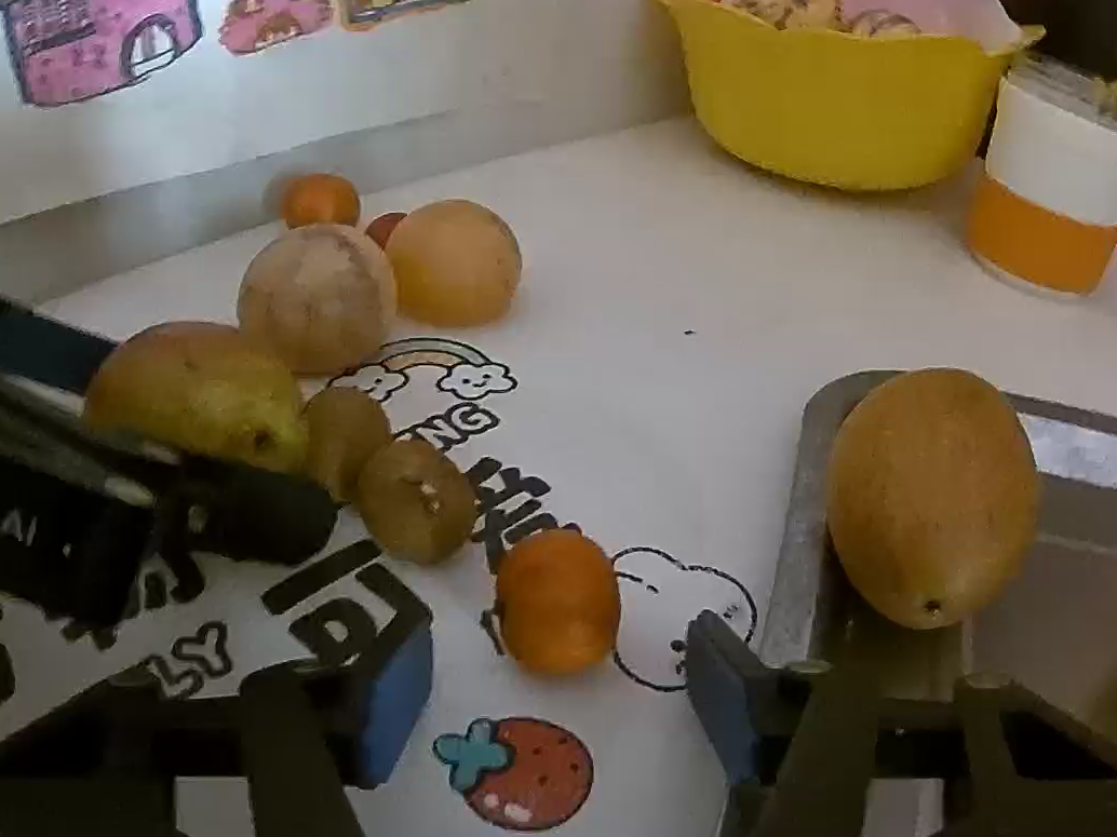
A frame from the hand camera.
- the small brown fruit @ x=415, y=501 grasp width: 29 millimeters
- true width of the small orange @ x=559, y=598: 25 millimeters
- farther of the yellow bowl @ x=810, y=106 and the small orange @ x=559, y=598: the yellow bowl
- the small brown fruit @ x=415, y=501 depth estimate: 181 millimeters
